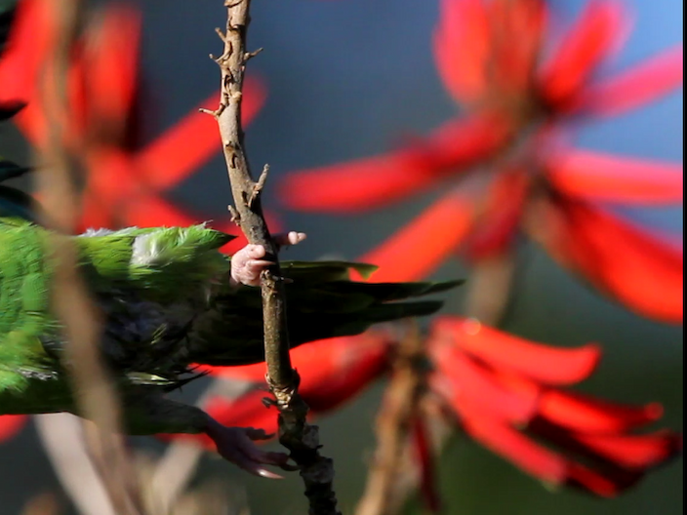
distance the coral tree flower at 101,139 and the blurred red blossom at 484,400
0.193 meters
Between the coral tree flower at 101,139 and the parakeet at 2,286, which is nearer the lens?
the parakeet
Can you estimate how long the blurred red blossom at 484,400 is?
0.147 meters
